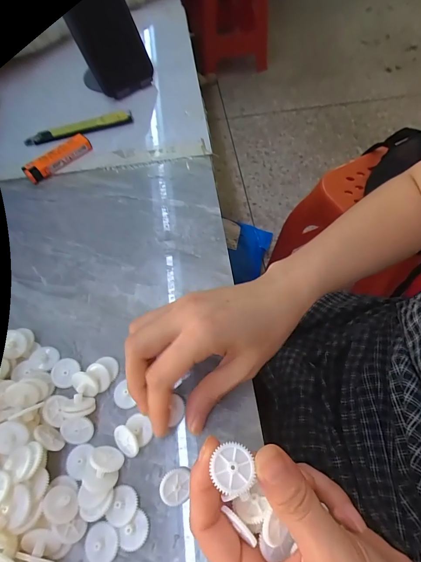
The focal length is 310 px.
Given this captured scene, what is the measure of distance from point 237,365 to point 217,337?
0.033 meters

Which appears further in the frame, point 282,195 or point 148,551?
point 282,195

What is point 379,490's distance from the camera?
0.266m

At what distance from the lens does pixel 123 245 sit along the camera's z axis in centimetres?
31.0

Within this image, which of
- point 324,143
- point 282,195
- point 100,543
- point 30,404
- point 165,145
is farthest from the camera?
point 324,143

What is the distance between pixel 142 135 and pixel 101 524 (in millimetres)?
386

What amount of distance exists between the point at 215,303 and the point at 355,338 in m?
0.230

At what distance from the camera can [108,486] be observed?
0.202m

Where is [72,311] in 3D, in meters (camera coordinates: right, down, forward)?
(-0.122, 0.027, 0.277)

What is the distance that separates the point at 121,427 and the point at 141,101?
1.306 feet

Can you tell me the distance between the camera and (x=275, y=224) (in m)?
1.271

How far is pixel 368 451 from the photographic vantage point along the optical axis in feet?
0.936

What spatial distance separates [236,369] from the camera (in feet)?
0.711

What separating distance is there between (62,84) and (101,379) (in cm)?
48.0

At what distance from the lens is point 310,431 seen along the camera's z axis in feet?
1.030

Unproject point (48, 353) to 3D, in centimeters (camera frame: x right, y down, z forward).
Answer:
(-13.2, 5.9, 25.5)

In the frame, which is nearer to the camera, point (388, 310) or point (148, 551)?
point (148, 551)

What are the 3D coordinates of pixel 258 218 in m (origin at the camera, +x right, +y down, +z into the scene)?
(0.201, -0.261, 1.302)

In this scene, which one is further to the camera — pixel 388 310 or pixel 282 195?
pixel 282 195

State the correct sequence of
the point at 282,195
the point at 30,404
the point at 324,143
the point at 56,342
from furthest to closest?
the point at 324,143 → the point at 282,195 → the point at 56,342 → the point at 30,404

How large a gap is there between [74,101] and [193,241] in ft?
1.125

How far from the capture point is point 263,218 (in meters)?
1.297

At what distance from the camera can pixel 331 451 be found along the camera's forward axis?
0.974 ft
